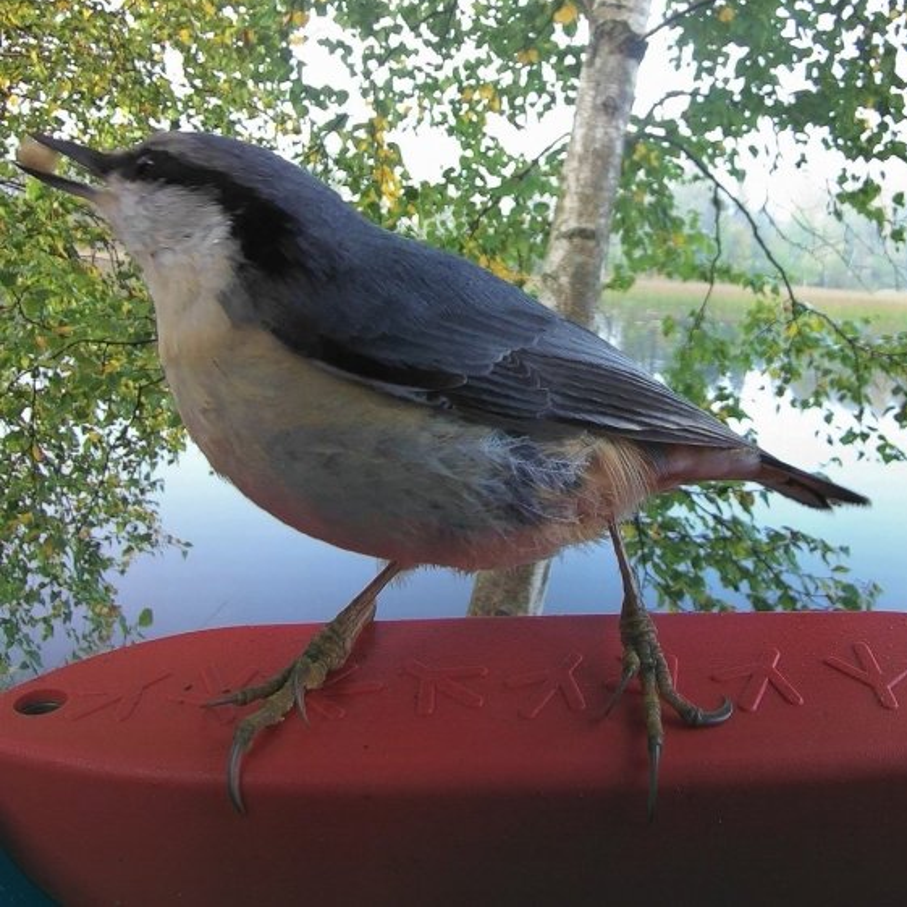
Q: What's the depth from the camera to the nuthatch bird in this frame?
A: 17.9 cm
